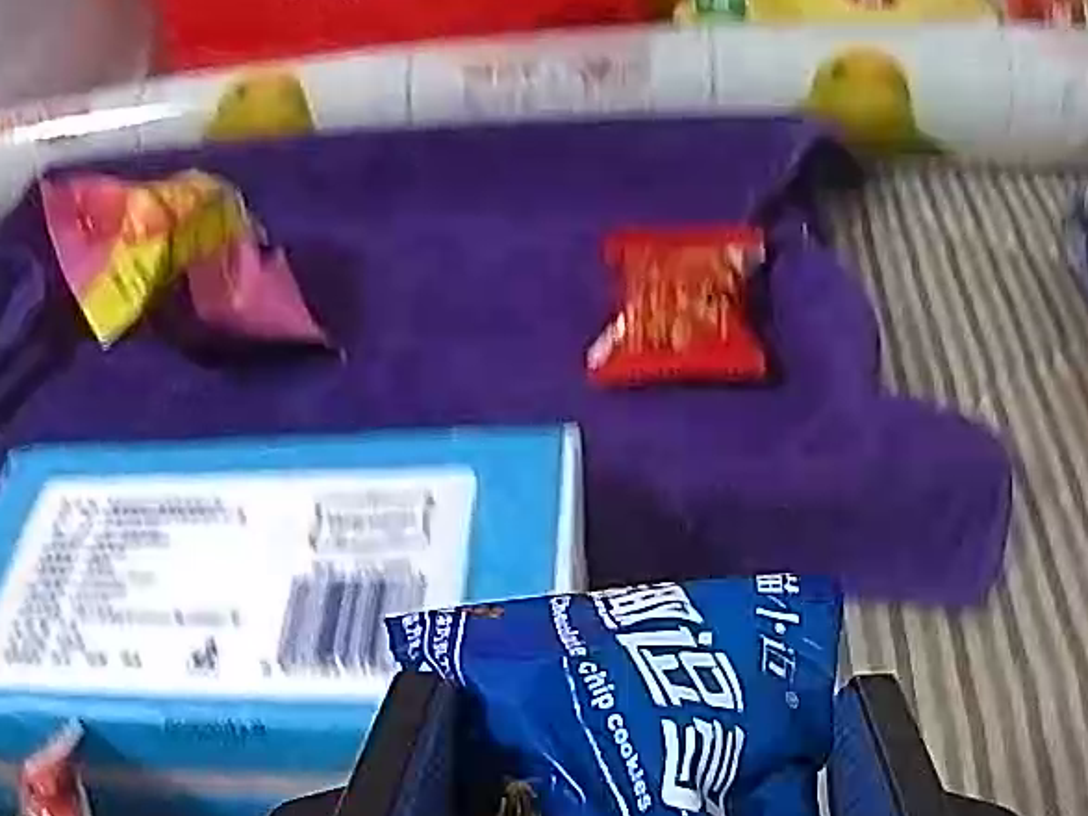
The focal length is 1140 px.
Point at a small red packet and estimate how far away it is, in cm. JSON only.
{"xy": [684, 306], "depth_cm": 37.2}
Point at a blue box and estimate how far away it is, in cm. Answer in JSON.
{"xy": [254, 581], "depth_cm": 23.9}
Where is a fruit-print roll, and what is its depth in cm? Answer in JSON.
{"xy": [625, 89], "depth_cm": 44.6}
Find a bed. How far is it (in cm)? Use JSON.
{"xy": [1014, 711], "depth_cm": 27.5}
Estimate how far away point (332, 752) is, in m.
0.218
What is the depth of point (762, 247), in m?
0.397
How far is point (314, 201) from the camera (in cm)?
45.1
